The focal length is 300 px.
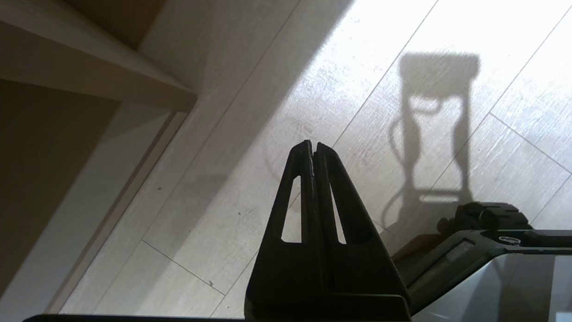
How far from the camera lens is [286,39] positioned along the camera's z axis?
533mm

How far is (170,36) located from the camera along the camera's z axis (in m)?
0.534

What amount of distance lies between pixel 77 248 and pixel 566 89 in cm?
92.2

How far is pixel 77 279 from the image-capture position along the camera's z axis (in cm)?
55.3

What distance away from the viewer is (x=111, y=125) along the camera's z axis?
18.84 inches

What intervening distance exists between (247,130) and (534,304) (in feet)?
1.518

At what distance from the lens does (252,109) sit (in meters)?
0.549

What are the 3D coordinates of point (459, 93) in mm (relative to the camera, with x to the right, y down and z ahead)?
(315, -122, 541)

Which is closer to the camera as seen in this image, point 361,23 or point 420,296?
point 420,296

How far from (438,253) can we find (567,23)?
1.588ft

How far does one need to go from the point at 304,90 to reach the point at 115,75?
0.323 m

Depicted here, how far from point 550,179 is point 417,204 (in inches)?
9.96

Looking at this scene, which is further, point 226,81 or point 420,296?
point 226,81

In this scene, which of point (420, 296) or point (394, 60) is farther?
point (394, 60)

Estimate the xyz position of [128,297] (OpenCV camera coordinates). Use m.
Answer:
(-0.316, 0.273, 0.594)

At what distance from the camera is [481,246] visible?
337mm

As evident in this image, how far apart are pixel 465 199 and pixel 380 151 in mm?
189

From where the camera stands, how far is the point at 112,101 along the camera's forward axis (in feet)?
1.551

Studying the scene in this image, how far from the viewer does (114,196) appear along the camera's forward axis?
501 mm

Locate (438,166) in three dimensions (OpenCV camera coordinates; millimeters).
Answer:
(284, 11, 557)

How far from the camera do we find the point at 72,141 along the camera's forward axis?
48.3 cm
